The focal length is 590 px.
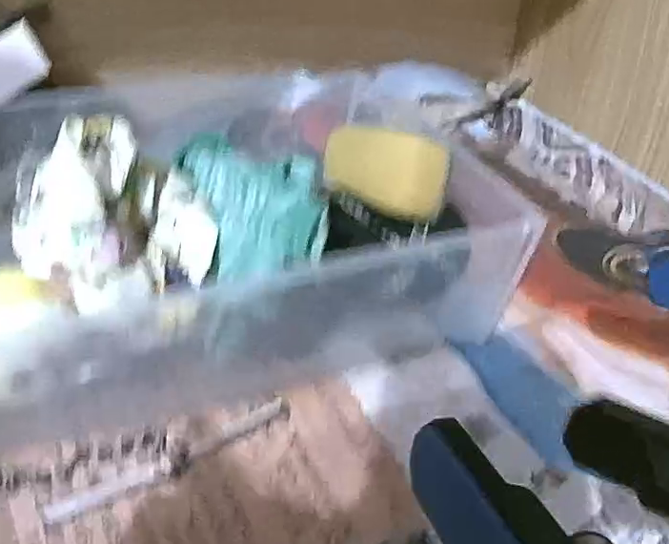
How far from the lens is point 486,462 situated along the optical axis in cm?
10.0

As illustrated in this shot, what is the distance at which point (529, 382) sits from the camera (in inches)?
10.97

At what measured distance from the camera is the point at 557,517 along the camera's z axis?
0.708 feet

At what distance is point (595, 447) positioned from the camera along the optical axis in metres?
0.12

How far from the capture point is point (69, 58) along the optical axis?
0.35 meters

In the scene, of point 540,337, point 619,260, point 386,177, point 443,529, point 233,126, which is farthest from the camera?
point 619,260

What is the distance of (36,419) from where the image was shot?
181 mm

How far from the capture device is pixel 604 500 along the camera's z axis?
0.22 m

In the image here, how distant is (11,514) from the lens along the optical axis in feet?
0.56

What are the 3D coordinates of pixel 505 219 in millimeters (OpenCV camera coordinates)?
(82, -24, 270)

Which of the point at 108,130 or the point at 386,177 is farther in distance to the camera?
the point at 386,177

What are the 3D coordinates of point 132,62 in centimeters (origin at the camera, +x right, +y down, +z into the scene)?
(-13.5, -14.8, 37.5)

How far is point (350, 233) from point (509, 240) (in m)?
0.07

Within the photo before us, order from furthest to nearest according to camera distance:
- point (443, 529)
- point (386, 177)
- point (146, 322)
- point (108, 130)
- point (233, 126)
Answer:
point (233, 126), point (386, 177), point (108, 130), point (146, 322), point (443, 529)

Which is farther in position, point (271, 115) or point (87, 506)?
point (271, 115)

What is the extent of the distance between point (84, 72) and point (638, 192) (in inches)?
17.18

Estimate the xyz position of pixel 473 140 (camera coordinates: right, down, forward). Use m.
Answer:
(0.130, -0.116, 0.517)

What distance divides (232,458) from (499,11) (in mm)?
463

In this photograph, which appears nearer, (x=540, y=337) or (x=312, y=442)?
(x=312, y=442)

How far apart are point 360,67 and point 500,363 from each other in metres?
0.29

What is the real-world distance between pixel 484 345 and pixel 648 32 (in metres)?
0.30

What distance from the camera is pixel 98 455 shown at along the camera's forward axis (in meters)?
0.20

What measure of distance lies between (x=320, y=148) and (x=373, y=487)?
23.0 cm
